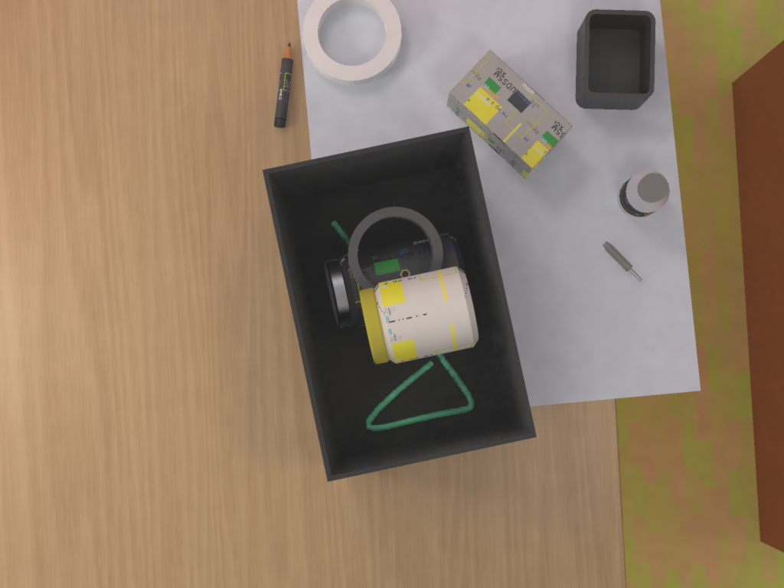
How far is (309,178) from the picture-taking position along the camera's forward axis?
1.334m

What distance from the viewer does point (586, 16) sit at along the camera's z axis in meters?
1.413

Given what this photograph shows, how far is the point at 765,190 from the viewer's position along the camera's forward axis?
2.054 meters

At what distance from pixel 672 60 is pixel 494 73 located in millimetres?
912

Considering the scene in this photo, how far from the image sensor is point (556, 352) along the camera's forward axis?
4.785ft

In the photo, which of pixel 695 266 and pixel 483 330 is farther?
pixel 695 266

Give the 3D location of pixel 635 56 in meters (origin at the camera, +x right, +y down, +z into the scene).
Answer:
(0.271, -0.265, 1.473)

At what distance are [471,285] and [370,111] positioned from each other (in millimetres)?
224

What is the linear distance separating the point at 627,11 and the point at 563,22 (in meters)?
0.089

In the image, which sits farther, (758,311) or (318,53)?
(758,311)

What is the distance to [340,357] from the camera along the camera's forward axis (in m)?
1.456

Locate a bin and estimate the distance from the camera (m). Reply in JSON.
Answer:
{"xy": [615, 59], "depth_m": 1.473}

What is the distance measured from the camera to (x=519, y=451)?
145.3cm

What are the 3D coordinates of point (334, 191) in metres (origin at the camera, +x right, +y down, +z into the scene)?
(-0.063, -0.114, 1.460)

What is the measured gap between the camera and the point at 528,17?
4.851 feet

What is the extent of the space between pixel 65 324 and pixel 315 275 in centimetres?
28.2

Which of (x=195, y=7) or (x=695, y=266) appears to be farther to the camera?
(x=695, y=266)

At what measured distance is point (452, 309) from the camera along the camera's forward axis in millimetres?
1236
